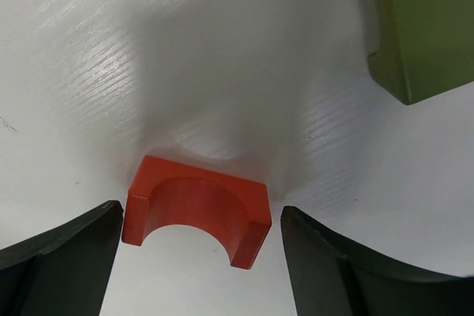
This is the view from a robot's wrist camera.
Which side of the red arch block at (170, 192) would I tap, left or right as seen in the image, to move it farther from the olive green block at (423, 59)?
[A] left
[B] right
B
To line the red arch block at (170, 192) up horizontally with the olive green block at (423, 59) in the image, which way should it not slide, right or left?
[A] right
[B] left
B
